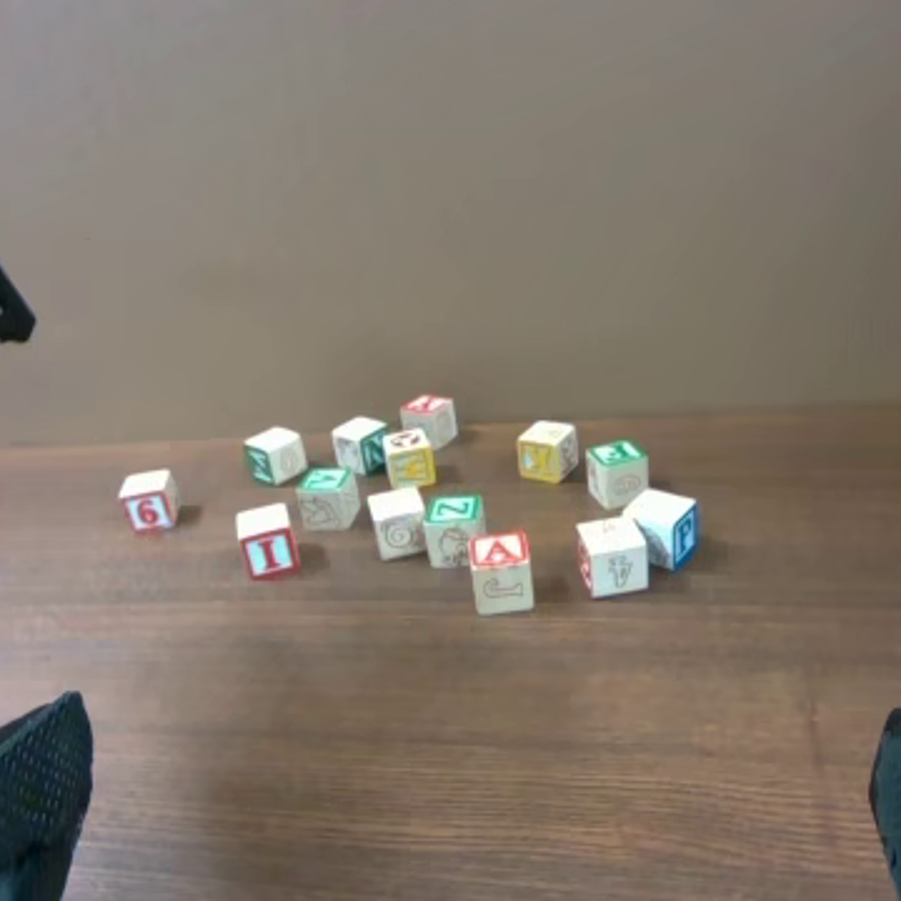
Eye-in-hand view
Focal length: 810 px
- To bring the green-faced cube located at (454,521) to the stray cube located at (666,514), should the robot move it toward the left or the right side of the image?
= right
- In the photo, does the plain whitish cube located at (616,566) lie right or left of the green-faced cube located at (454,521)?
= right
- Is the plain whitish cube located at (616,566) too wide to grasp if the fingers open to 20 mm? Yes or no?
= Yes
